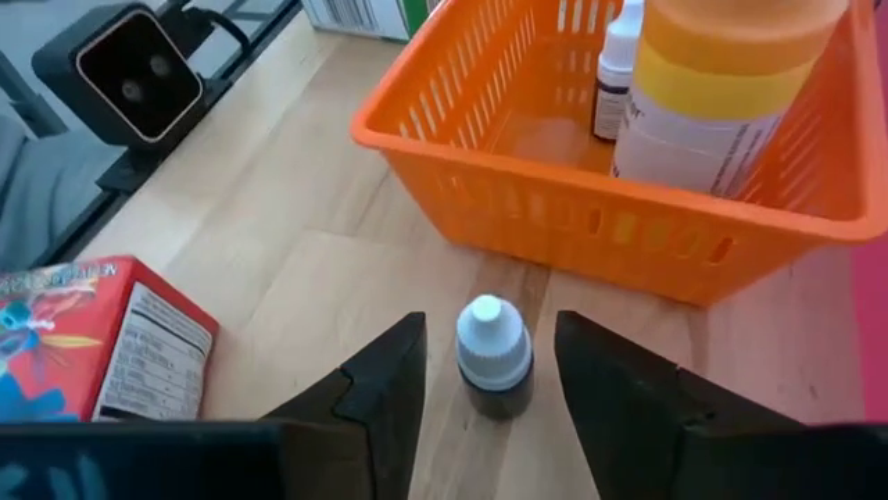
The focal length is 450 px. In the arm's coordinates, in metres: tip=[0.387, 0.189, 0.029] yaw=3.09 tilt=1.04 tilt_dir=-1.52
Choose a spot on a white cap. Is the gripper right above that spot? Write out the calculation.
White cap: at (493, 364)
Where the gripper would land: (490, 328)
Gap right in the image: about 0.001 m
Gap up in the image: about -0.013 m
Image right, in the arm's axes = (cos(yaw), sin(yaw)) = (cos(3.09), sin(3.09)) = (-0.999, 0.052)
Image up, in the arm's axes = (-sin(yaw), cos(yaw)) = (-0.052, -0.999)
Move = gap right * image right + gap up * image up = 0.001 * (-0.999, 0.052) + (-0.013) * (-0.052, -0.999) = (0.000, 0.013) m
Goal = tip + move = (0.387, 0.189) + (0.000, 0.013) = (0.387, 0.202) m
Distance to move = sqrt(0.000^2 + 0.013^2) = 0.013 m
Lined up (within 0.02 m)? 0.013 < 0.02, so yes
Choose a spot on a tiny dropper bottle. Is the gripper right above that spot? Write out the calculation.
Tiny dropper bottle: at (613, 75)
Where the gripper would land: (490, 328)
Gap right in the image: about 0.048 m
Gap up in the image: about 0.091 m
Image right, in the arm's axes = (cos(yaw), sin(yaw)) = (cos(3.09), sin(3.09)) = (-0.999, 0.052)
Image up, in the arm's axes = (-sin(yaw), cos(yaw)) = (-0.052, -0.999)
Move = gap right * image right + gap up * image up = 0.048 * (-0.999, 0.052) + 0.091 * (-0.052, -0.999) = (-0.053, -0.088) m
Goal = tip + move = (0.387, 0.189) + (-0.053, -0.088) = (0.334, 0.101) m
Distance to move = sqrt((-0.053)^2 + (-0.088)^2) = 0.103 m
Lined up (within 0.02 m)? 0.103 >= 0.02, so no
